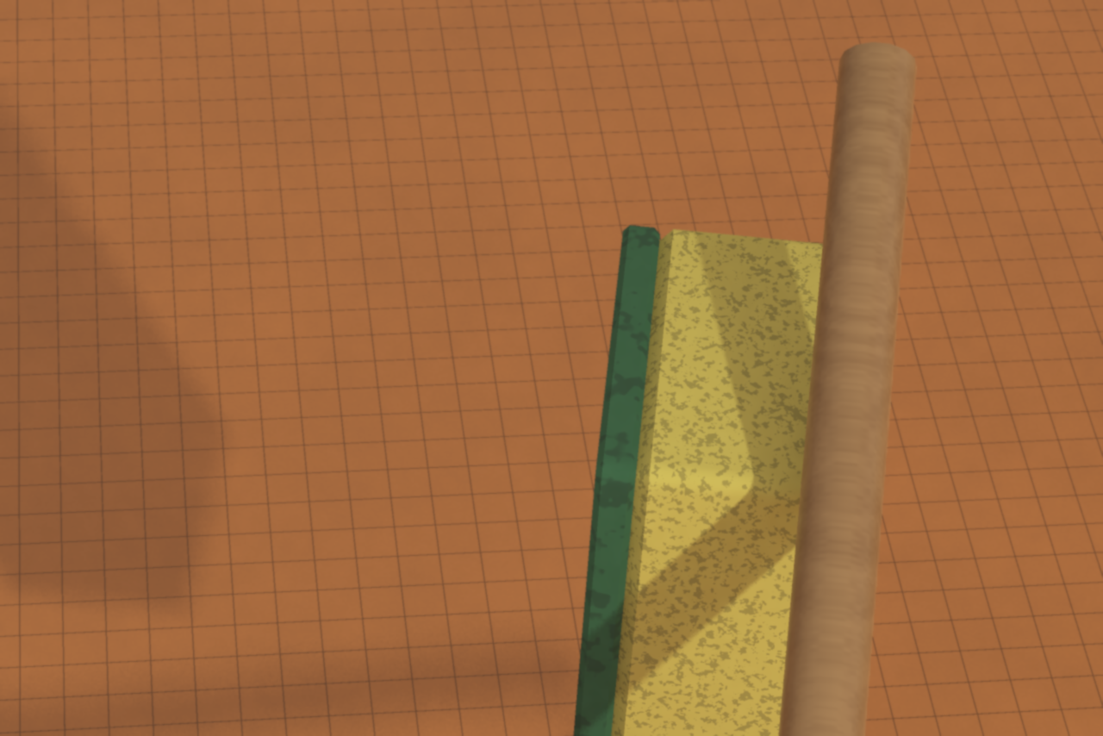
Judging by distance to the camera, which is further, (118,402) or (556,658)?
(118,402)

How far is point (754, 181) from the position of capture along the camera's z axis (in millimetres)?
951

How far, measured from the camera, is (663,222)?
3.069 ft

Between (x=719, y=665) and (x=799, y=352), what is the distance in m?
0.05

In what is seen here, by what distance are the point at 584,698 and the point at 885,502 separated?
1.092 feet

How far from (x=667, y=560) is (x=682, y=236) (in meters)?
0.06

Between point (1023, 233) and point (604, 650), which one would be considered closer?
point (604, 650)

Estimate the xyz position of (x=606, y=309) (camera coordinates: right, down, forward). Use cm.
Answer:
(1.5, -1.5, 90.8)

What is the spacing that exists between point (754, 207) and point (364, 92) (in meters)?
0.12

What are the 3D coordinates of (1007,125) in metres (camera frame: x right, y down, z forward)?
(0.130, -0.069, 0.976)

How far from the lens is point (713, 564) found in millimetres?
514

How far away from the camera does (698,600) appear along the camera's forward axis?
1.703 feet

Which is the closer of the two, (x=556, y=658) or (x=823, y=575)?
(x=823, y=575)

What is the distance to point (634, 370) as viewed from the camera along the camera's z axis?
51.9 centimetres

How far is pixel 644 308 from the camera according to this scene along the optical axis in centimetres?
53.0

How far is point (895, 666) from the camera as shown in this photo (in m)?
0.82

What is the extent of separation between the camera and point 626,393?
51.5 cm
